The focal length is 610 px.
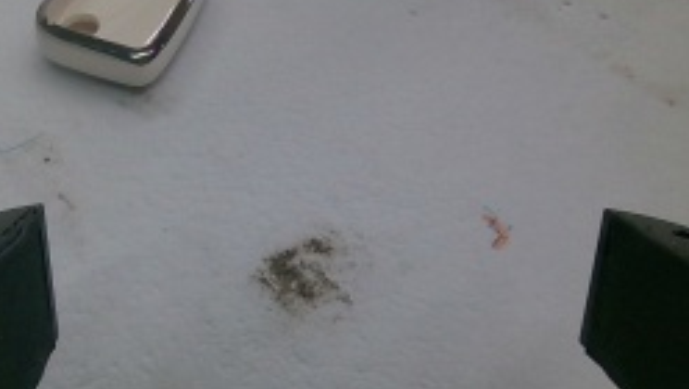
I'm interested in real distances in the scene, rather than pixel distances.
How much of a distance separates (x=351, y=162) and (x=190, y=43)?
0.225ft

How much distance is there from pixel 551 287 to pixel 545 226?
0.064 feet

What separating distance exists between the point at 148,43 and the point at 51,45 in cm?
2.8

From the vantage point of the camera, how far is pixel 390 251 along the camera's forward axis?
160 millimetres

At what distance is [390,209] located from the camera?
0.168 m

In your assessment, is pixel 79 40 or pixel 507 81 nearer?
pixel 79 40

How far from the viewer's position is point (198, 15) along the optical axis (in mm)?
203

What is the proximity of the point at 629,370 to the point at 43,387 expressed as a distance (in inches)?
4.30

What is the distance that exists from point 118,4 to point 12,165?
0.212 ft

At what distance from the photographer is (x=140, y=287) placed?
0.457 ft

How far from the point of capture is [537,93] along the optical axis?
0.211 meters

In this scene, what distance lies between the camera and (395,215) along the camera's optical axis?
16.8cm

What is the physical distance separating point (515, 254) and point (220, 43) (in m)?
0.112

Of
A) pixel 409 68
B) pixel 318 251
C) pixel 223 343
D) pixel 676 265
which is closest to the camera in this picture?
pixel 676 265

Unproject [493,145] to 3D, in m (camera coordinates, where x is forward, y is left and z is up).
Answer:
(0.192, -0.044, 0.015)

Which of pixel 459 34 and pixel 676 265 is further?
pixel 459 34

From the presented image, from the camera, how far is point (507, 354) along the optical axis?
0.489ft

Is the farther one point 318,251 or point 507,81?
point 507,81

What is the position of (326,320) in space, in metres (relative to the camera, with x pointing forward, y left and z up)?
(0.144, 0.005, -0.030)

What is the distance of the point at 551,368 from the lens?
0.490ft

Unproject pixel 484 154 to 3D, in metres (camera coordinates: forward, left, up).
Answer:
(0.189, -0.041, 0.012)

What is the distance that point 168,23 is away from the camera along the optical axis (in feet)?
0.585

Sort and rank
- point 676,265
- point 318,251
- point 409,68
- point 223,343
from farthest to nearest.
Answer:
point 409,68 → point 318,251 → point 223,343 → point 676,265
